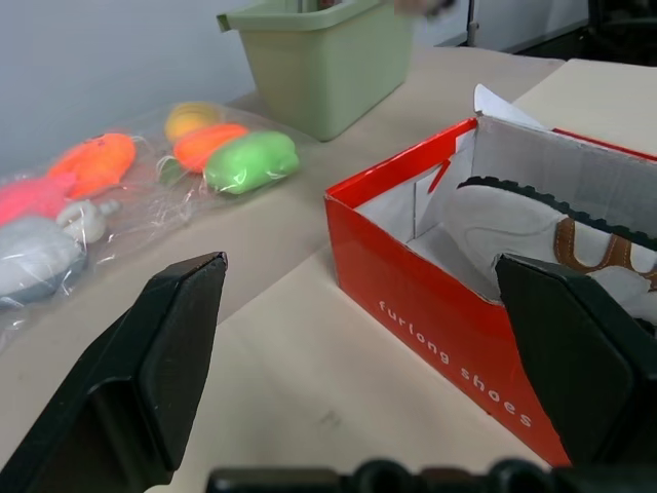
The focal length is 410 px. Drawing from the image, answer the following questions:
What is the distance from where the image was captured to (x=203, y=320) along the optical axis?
8.4cm

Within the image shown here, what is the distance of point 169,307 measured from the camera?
6.9 centimetres

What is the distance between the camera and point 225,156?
0.380 metres

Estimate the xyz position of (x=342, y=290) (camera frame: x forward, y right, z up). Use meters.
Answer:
(0.279, 0.011, -0.030)

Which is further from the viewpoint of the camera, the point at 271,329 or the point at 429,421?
the point at 271,329

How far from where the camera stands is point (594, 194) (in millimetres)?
248

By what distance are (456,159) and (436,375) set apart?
0.512 feet

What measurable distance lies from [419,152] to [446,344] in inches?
5.22

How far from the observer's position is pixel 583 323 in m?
0.069

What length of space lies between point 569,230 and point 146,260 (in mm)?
314

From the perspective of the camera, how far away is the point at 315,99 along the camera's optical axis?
1.430 feet

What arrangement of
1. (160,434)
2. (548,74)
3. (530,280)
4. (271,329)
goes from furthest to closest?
1. (548,74)
2. (271,329)
3. (530,280)
4. (160,434)

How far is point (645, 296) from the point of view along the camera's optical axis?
0.179m

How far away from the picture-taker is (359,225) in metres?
0.214

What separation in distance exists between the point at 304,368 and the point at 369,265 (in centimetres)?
7.3

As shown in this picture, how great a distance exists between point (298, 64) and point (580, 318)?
41.1 centimetres

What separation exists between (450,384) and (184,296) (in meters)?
0.184

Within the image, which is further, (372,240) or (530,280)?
(372,240)

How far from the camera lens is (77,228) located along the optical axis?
32.9 centimetres

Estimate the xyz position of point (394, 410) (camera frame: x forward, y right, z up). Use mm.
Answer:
(213, 36, -87)

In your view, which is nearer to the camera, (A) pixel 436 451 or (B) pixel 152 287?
(B) pixel 152 287

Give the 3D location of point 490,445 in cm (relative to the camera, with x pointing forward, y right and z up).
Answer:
(19.4, 8.0, -9.7)

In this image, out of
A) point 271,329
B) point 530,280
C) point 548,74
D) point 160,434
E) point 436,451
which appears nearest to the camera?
point 160,434
